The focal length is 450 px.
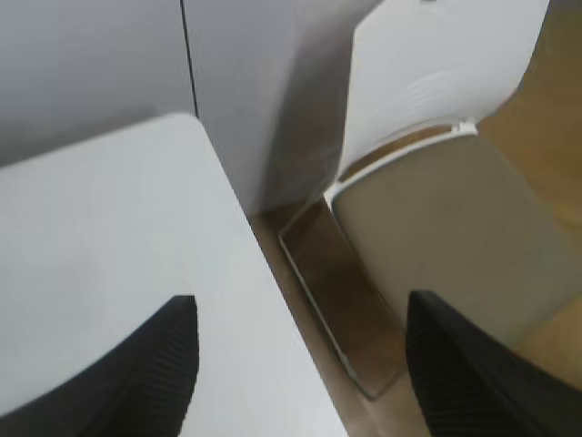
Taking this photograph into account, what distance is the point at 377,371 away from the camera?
3.833 feet

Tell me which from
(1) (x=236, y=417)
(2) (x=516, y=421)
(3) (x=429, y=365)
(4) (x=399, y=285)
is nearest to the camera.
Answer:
(2) (x=516, y=421)

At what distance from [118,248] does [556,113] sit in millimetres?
1550

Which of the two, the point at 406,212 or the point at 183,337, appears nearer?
the point at 183,337

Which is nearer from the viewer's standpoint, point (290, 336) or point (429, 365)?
point (429, 365)

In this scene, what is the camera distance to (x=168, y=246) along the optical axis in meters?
0.478

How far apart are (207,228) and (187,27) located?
21.6cm

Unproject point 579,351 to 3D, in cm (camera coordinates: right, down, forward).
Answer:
(71.6, 37.0, 114.0)

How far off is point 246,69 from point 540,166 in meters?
1.226

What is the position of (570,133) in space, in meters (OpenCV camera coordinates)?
(0.929, -0.231, 1.528)

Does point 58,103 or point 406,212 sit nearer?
point 58,103

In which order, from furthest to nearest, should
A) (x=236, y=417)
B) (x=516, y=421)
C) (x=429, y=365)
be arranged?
(x=236, y=417)
(x=429, y=365)
(x=516, y=421)

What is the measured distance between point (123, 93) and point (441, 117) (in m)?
0.483

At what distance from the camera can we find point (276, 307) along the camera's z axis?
482mm

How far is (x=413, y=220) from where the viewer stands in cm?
78.9

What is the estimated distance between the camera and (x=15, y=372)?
42.2cm

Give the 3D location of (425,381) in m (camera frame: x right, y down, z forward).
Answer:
(0.031, 0.041, 0.106)

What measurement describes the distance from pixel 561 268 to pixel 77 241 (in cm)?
78.1

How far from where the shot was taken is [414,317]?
0.365 ft

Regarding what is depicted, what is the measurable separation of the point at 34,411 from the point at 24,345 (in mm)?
430

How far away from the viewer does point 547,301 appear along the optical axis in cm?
79.5

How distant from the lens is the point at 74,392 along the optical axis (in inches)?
2.93

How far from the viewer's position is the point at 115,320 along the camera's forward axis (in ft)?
1.477
